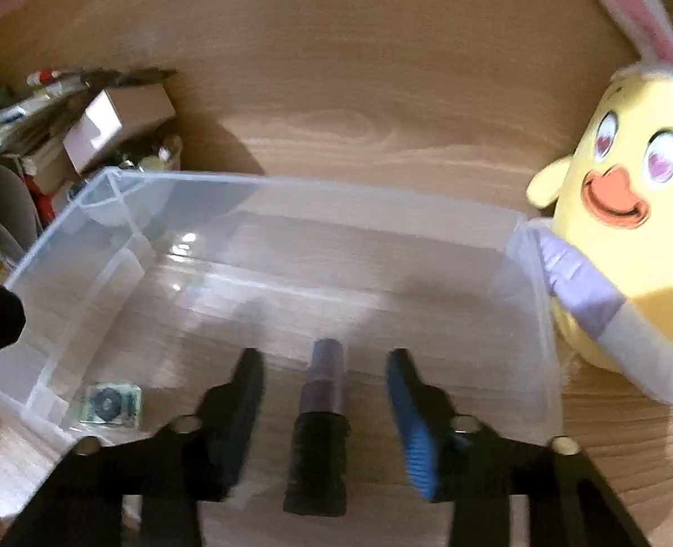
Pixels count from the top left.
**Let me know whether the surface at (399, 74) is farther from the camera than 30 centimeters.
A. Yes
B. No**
B. No

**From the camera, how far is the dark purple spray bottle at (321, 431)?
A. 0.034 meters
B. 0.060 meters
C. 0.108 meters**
C. 0.108 meters

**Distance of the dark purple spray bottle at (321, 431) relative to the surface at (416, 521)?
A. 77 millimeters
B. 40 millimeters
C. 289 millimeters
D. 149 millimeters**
A. 77 millimeters

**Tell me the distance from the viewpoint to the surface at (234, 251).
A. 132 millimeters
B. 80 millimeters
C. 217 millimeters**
C. 217 millimeters

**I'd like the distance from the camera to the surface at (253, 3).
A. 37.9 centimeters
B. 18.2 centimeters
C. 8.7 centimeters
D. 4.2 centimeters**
B. 18.2 centimeters

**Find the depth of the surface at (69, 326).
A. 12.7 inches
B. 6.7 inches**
B. 6.7 inches

